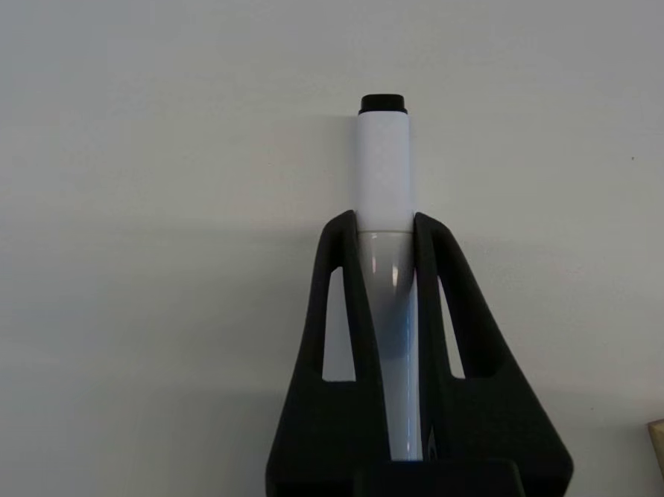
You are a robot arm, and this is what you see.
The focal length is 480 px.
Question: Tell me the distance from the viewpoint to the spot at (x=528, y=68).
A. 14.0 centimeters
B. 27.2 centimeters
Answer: A

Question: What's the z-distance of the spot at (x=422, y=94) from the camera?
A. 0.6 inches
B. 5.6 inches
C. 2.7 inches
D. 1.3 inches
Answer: B

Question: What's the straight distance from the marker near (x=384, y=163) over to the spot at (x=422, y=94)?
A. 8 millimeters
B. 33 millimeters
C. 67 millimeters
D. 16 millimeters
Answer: B

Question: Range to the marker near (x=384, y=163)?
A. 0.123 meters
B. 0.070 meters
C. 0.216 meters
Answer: A

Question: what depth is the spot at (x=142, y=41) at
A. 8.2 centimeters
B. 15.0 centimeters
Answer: B

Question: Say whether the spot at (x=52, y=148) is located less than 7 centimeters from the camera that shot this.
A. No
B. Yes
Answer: A

